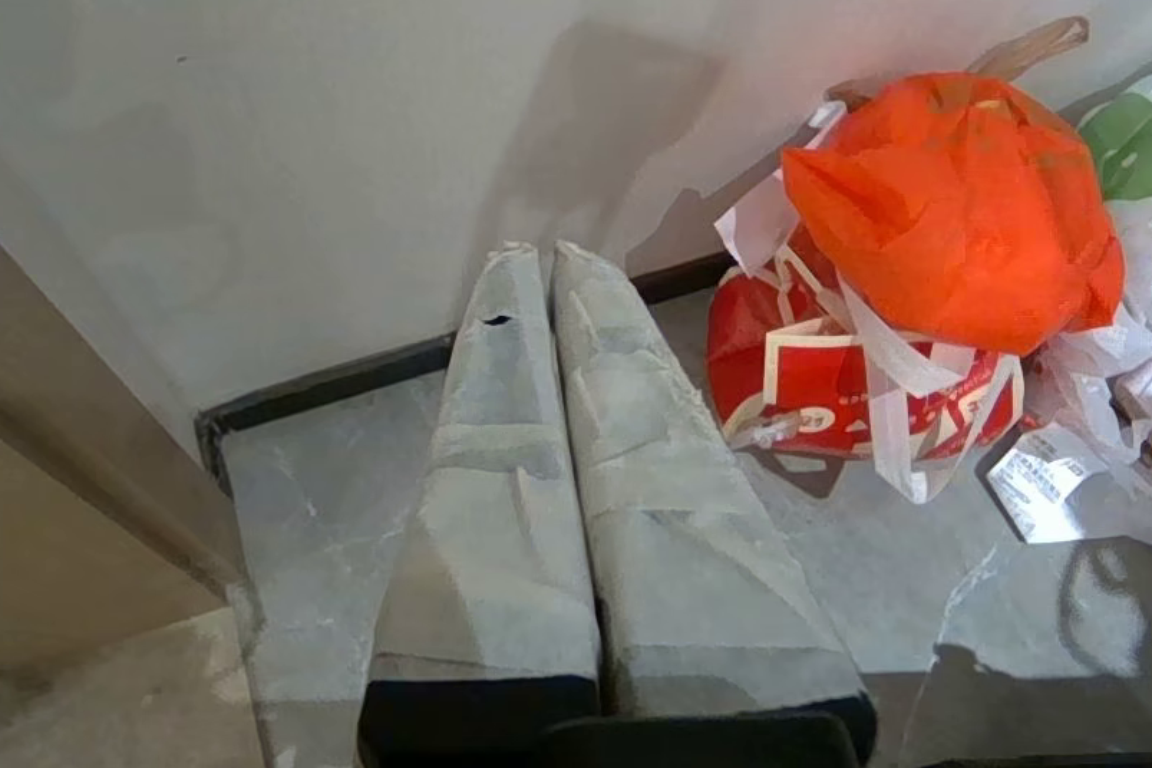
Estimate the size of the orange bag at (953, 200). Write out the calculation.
True size ≈ 19.4 cm
Opposite edges: (883, 90), (1043, 341)
Apparent size = √((1043 − 883)² + (341 − 90)²) = 298 px
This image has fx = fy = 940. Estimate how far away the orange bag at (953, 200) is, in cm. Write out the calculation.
Depth = focal length × true size ÷ apparent size = 940 × 19.4 ÷ 298 = 61.2 cm
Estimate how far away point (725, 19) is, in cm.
57.7
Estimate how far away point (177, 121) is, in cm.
51.0
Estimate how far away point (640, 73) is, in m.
0.600
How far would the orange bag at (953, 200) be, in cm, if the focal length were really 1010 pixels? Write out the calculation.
Depth = focal length × true size ÷ apparent size = 1010 × 19.4 ÷ 298 = 65.8 cm
